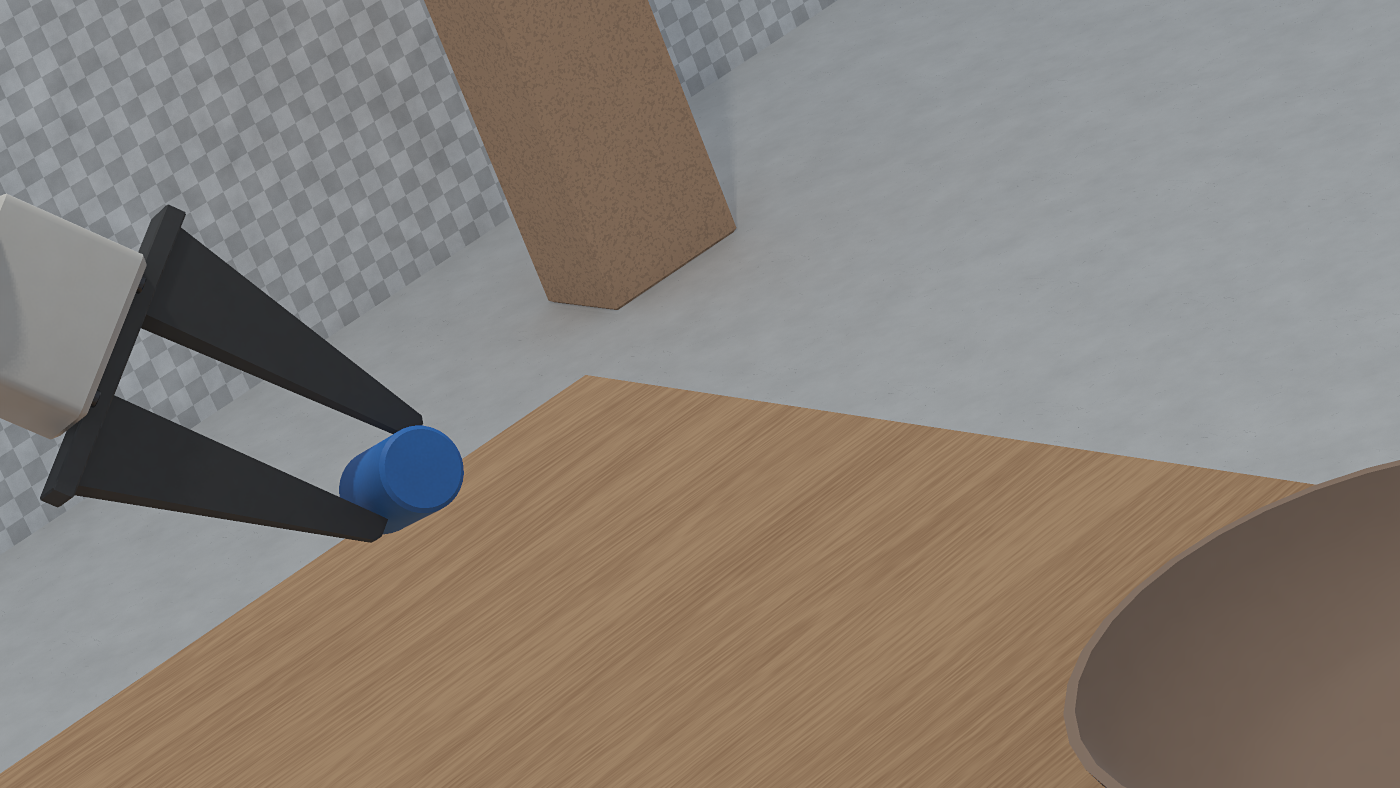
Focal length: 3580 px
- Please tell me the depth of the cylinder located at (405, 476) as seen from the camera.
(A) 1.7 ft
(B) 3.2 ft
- (B)
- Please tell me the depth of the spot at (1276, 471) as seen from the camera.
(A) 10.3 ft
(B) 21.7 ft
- (A)
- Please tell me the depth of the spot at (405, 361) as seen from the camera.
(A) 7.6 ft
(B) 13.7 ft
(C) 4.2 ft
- (B)
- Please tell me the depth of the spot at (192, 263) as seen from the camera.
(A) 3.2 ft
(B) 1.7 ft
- (A)
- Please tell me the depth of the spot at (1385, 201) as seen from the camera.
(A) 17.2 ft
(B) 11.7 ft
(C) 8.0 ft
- (B)
